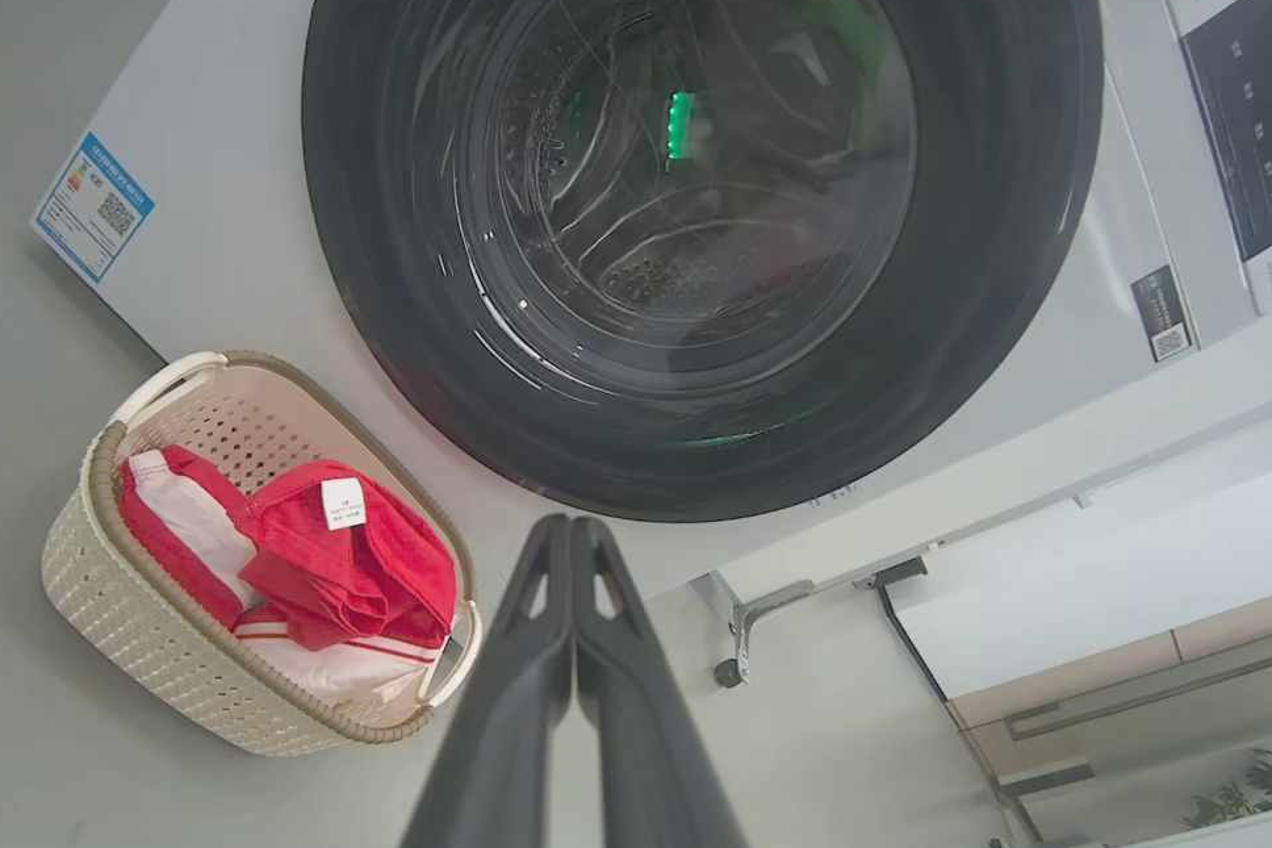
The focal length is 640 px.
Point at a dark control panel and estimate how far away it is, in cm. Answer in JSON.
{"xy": [1270, 133], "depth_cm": 36.7}
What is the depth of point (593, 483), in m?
0.517
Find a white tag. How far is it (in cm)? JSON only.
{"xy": [340, 502], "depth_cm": 40.0}
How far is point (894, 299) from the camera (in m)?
0.430
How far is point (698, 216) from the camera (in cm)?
48.4
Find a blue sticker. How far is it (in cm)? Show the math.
Location: (93, 207)
Edges: (54, 181), (131, 237)
Apparent size = √((131 - 54)² + (237 - 181)²) = 95 px
Real size ≈ 7.6 cm
Distance from the camera = focal length · real size / apparent size = 640 · 7.6 / 95 = 51.2 cm
